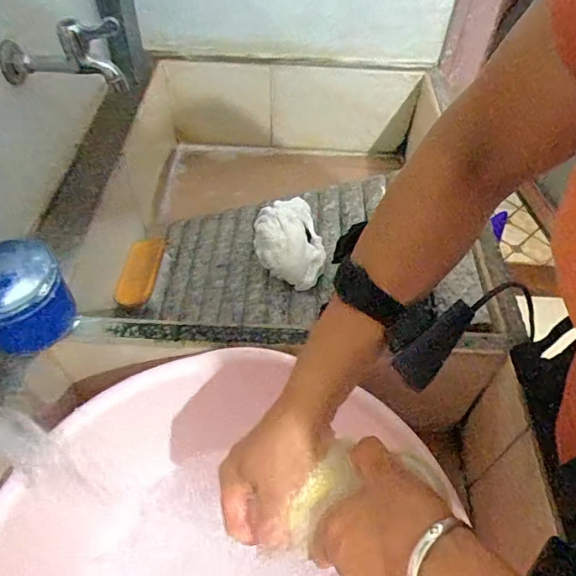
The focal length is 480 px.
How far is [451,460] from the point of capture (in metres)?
0.64

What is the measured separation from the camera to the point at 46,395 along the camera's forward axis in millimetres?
517

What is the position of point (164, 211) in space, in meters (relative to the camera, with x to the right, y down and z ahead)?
(-0.233, -0.144, 0.912)

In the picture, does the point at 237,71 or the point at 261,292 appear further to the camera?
the point at 237,71

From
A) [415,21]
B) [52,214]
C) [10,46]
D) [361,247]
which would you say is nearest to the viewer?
[361,247]

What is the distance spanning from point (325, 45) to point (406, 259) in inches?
26.81

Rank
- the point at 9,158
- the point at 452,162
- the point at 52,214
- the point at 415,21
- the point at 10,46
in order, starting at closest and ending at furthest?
1. the point at 452,162
2. the point at 10,46
3. the point at 9,158
4. the point at 52,214
5. the point at 415,21

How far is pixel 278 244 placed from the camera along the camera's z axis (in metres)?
0.62

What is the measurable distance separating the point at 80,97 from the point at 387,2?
554 mm

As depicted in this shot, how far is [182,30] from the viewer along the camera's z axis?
1.01 meters

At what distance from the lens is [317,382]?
0.36 m

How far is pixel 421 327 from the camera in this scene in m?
0.34

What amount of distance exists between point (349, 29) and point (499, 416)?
703 mm

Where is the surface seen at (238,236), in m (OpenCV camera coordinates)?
(-0.078, -0.080, 0.753)

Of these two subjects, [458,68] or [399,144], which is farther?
[399,144]

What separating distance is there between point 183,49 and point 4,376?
2.070ft

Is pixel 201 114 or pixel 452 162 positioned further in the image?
pixel 201 114

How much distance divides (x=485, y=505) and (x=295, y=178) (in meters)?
0.70

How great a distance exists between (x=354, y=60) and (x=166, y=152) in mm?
419

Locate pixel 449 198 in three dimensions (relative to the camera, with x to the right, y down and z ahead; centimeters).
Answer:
(11.5, -6.4, 34.2)

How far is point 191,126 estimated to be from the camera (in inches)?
37.62

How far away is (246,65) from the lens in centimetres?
89.2

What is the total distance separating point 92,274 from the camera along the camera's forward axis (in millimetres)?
686
